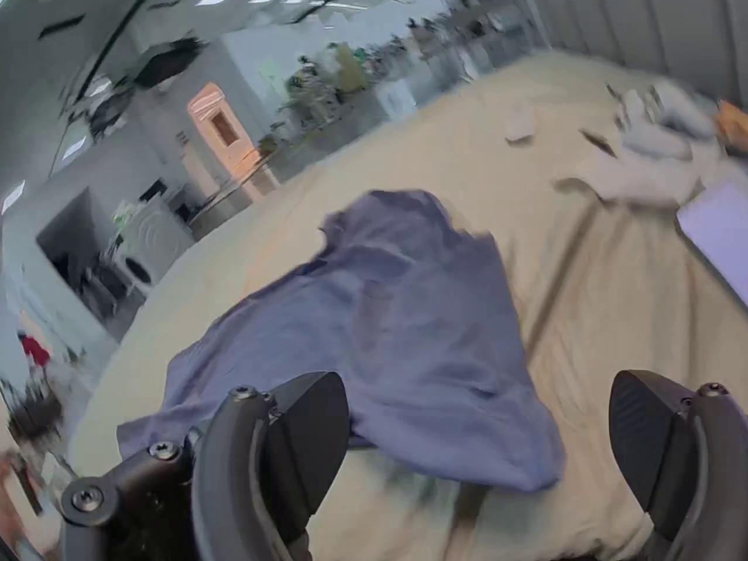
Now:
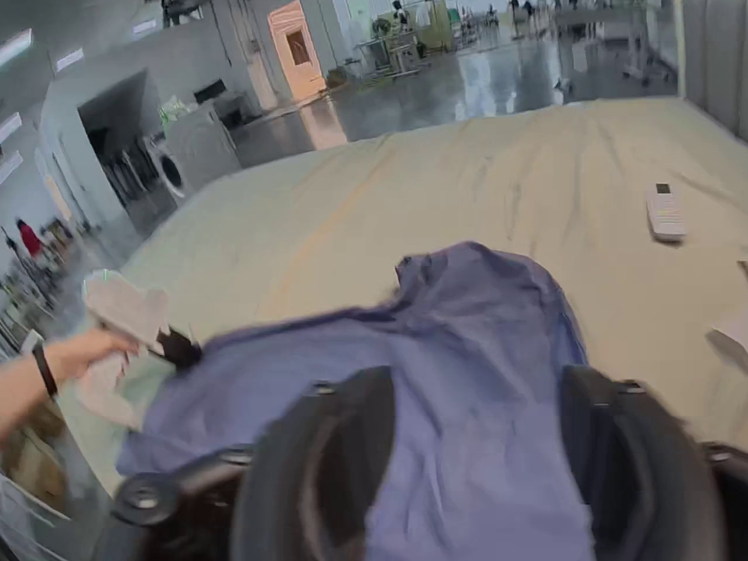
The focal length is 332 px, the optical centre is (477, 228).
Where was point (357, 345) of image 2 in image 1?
[304, 289]
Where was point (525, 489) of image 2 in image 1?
[423, 324]
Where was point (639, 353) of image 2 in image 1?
[497, 211]
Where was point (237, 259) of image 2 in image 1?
[213, 290]
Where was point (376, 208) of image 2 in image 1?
[310, 210]
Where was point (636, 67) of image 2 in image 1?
[533, 45]
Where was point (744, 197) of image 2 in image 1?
[586, 91]
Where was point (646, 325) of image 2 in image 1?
[501, 194]
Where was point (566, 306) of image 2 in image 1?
[441, 204]
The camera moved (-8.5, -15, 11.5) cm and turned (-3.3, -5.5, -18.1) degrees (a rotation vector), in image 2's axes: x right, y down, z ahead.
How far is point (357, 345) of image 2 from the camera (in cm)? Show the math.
Match in image 1: (304, 289)
Lens distortion: too large to triangulate
Depth ≈ 36.1 cm
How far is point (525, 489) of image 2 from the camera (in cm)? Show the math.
Match in image 1: (423, 324)
Lens distortion: too large to triangulate
Depth ≈ 21.2 cm
